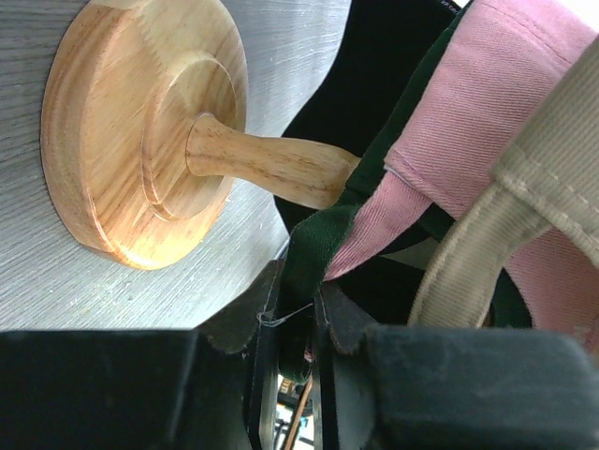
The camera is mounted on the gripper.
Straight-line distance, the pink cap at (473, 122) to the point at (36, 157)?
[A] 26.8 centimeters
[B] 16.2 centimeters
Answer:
B
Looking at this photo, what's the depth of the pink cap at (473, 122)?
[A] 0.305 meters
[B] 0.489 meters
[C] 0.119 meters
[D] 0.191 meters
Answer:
C
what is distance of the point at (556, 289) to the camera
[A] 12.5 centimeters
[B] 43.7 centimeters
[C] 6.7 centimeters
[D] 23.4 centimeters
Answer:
A
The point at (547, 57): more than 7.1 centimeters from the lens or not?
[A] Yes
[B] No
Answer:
A
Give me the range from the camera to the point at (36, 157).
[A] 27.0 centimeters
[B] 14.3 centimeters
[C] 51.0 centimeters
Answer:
B
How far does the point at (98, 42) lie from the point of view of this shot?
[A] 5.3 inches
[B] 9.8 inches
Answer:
A
